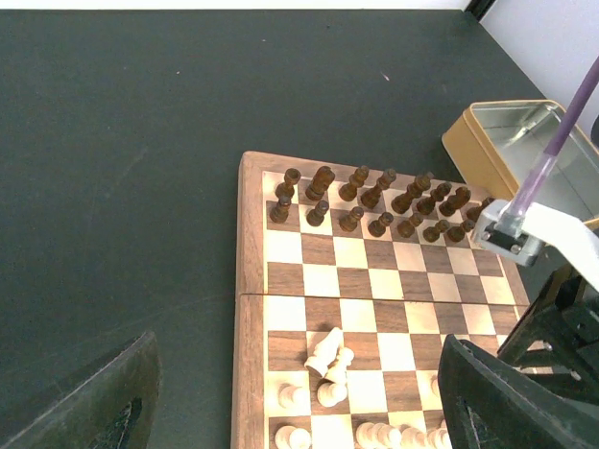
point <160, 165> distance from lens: 0.35 metres
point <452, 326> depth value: 0.33 metres
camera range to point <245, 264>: 0.30 metres
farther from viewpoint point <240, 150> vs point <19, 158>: point <240, 150>
